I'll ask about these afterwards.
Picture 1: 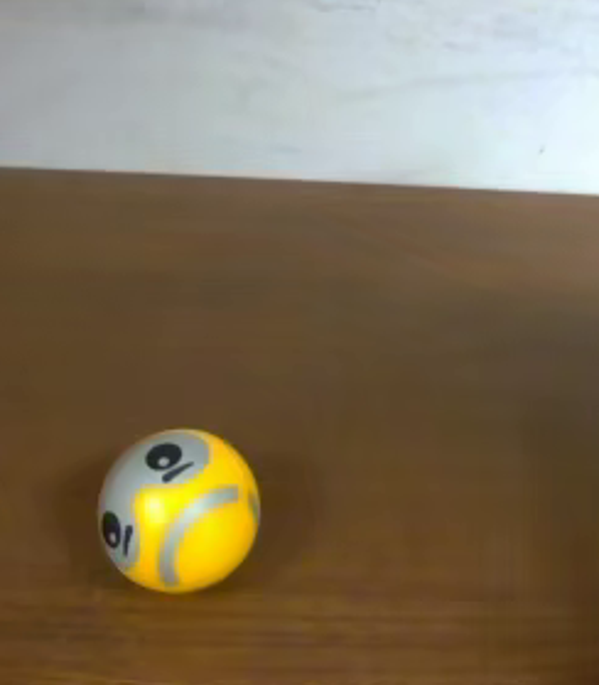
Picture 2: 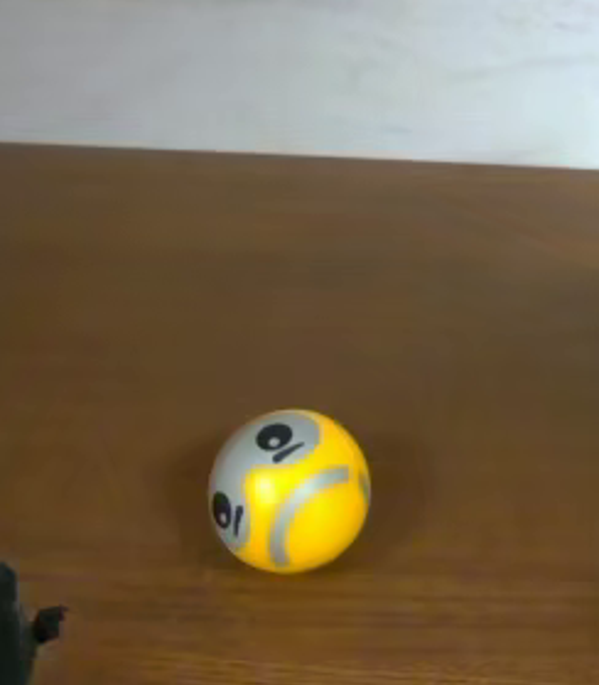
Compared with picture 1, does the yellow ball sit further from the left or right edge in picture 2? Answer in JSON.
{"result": "left"}

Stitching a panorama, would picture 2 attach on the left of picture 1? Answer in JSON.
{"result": "yes"}

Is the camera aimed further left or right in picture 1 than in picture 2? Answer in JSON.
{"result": "right"}

